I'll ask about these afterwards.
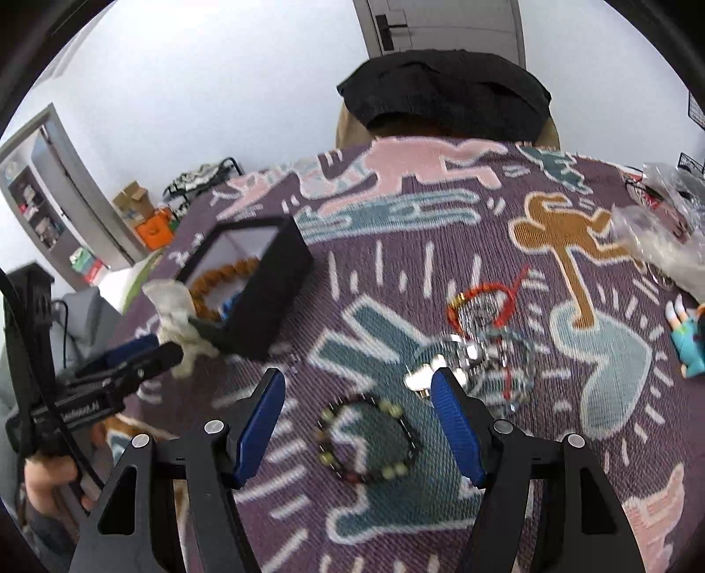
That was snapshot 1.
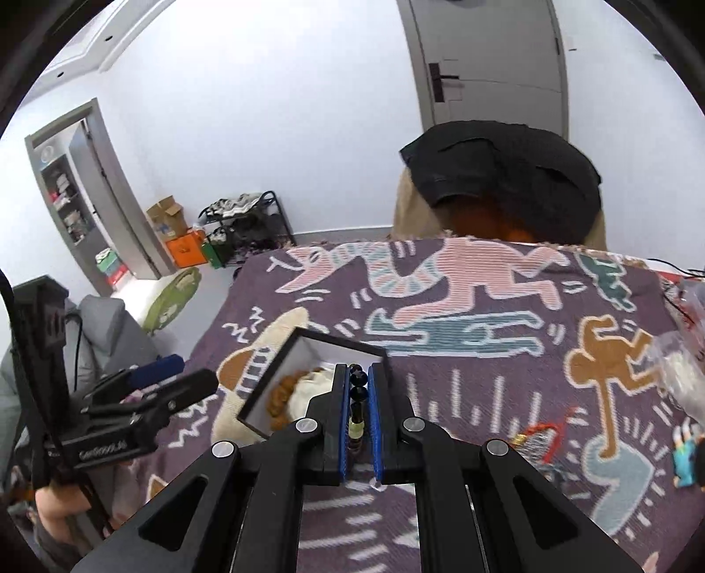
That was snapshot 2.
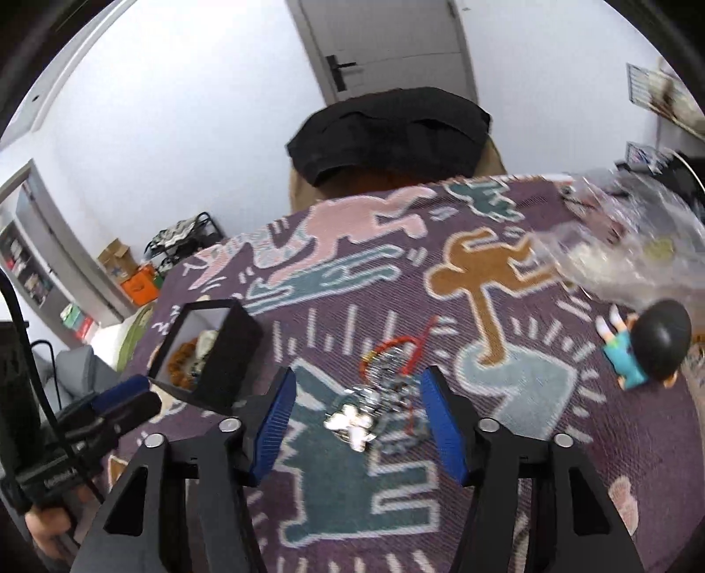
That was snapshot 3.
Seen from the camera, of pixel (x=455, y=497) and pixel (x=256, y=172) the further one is pixel (x=256, y=172).
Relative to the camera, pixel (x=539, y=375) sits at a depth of 19 cm.
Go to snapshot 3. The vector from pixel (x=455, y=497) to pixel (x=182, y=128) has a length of 200 cm.
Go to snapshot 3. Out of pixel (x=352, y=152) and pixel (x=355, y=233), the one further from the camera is pixel (x=352, y=152).
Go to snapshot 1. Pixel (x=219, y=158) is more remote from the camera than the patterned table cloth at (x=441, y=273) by 131 cm.
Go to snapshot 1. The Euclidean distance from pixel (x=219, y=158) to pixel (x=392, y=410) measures 201 cm.
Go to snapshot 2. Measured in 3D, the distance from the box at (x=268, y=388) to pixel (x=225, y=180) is 197 cm.
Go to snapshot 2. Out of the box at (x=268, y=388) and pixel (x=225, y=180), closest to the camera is the box at (x=268, y=388).
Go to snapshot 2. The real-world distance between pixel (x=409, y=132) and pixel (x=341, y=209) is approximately 70 cm.
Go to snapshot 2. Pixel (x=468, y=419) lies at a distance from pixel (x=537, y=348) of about 12 cm.
